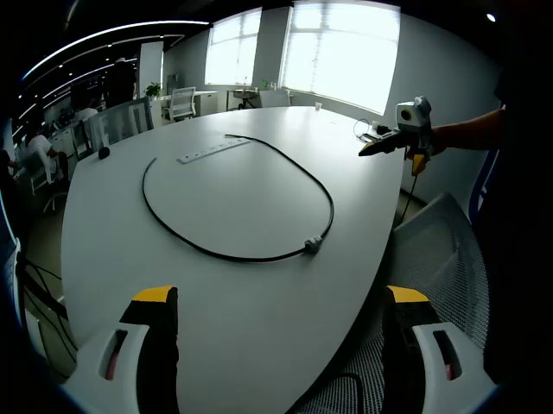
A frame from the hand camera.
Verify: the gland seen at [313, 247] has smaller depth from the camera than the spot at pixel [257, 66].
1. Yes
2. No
1

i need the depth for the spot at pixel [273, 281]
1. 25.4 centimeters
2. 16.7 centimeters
1

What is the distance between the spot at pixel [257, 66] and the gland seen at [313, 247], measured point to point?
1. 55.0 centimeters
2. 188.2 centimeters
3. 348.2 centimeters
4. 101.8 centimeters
3

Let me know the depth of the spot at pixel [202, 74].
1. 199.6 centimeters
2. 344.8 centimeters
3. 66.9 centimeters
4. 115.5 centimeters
2

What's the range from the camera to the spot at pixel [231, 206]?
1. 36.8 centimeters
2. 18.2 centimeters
1

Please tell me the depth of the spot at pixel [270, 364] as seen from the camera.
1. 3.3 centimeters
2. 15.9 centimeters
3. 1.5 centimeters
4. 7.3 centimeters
2

